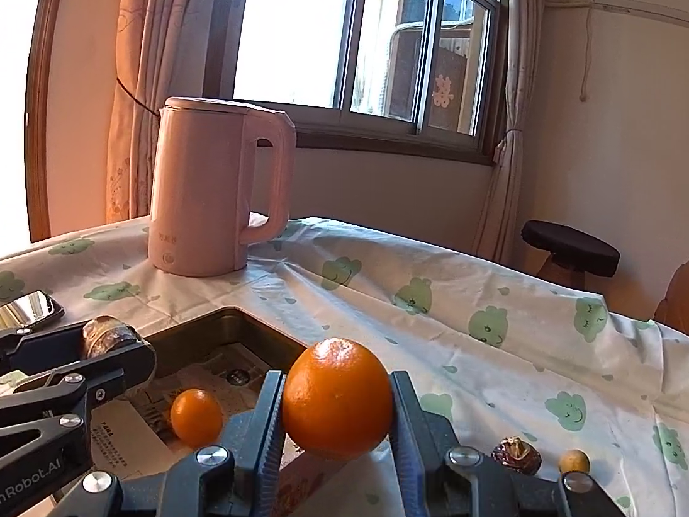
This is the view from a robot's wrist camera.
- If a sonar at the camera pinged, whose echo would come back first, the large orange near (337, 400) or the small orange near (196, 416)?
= the large orange
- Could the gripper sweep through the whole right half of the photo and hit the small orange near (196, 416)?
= no
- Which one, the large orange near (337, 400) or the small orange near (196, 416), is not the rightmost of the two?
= the small orange
